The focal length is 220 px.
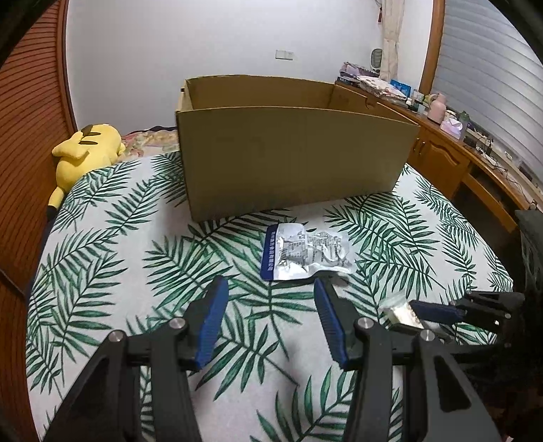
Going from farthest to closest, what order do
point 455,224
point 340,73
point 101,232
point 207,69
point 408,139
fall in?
point 340,73, point 207,69, point 455,224, point 408,139, point 101,232

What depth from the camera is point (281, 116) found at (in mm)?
170

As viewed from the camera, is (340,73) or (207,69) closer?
(207,69)

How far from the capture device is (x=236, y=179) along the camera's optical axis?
206 millimetres

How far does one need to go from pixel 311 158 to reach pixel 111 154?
2.989 feet

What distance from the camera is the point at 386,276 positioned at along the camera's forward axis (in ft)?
0.656

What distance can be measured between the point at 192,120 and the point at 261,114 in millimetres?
56

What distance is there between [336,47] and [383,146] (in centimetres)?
215.3

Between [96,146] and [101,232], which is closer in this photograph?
[101,232]

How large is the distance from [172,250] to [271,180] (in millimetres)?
123

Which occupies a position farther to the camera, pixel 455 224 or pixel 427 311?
pixel 455 224

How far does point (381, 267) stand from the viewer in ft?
0.685

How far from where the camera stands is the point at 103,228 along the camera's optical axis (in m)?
0.205

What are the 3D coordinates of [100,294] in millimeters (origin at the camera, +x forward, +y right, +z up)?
(148, -161, -69)

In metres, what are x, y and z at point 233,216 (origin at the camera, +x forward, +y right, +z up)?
(0.241, -0.043, 0.005)

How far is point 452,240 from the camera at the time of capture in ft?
0.823

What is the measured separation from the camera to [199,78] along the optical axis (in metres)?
0.302

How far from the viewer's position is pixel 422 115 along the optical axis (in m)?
1.267

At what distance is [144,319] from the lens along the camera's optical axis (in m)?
0.143

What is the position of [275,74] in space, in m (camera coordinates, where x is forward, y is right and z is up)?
(1.664, 0.032, 1.347)

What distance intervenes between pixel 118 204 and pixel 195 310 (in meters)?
0.235

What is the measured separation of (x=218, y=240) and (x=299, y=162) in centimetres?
11.4

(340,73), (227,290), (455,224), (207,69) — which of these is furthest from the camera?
(340,73)
